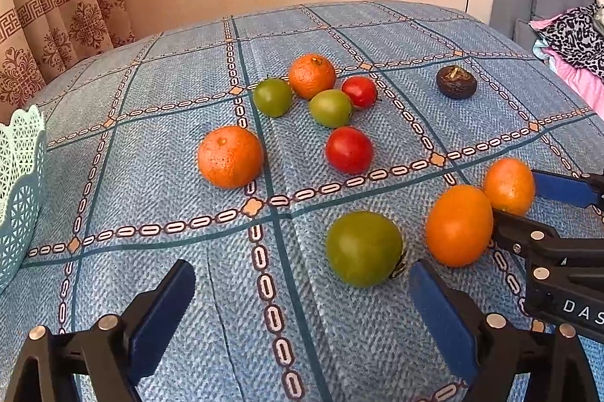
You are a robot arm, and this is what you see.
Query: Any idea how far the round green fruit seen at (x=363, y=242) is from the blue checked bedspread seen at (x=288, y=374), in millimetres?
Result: 67 millimetres or so.
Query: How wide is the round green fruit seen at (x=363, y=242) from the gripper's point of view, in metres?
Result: Maybe 0.033 metres.
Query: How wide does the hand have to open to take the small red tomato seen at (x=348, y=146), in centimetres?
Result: About 2.9 centimetres across.
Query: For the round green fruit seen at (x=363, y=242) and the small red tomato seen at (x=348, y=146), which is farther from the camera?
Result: I'd go with the small red tomato.
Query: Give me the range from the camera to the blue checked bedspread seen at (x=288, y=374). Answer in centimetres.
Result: I'd say 10.4 centimetres.
